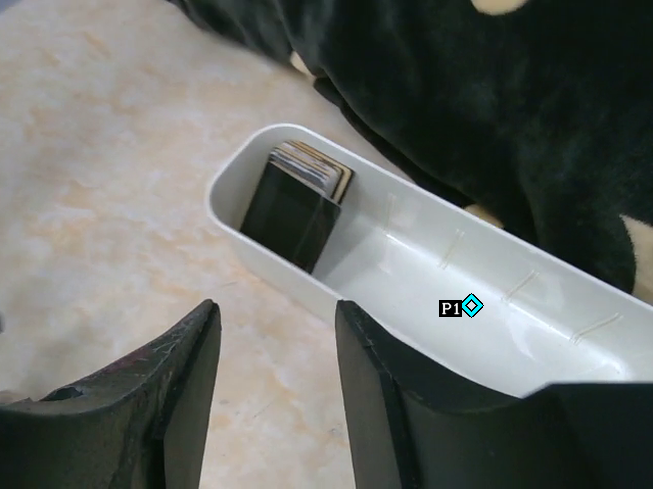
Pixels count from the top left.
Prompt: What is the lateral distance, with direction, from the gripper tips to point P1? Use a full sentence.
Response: The TCP must translate sideways to align with point P1, by 14.7 centimetres right.

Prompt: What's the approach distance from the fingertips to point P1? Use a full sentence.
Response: Moving straight along its axis, the tool tip reaches the level of point P1 after 10.9 centimetres.

